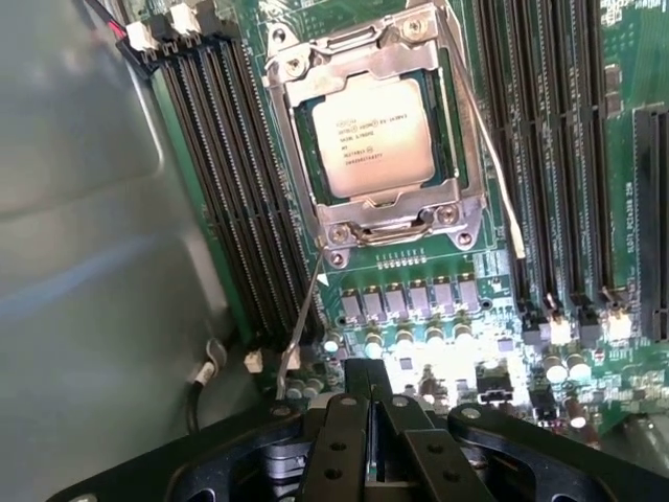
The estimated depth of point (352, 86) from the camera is 0.154 metres.
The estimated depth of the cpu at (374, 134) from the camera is 0.157 metres.
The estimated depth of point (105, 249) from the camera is 0.148 metres.
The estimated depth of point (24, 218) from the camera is 0.121 metres.
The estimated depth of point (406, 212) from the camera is 0.166 metres.
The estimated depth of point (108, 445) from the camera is 0.139 metres.
